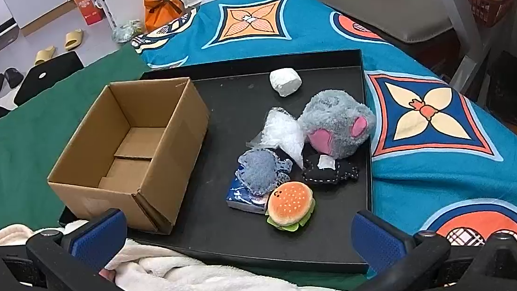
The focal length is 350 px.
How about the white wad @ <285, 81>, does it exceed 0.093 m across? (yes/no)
no
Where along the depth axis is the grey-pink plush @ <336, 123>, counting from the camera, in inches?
~15.3 in
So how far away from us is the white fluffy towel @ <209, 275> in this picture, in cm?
~34.8 cm
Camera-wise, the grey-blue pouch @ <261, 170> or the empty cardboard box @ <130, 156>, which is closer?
the grey-blue pouch
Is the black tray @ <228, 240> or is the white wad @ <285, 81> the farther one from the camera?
the white wad
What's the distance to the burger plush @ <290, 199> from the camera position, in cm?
~37.9 cm
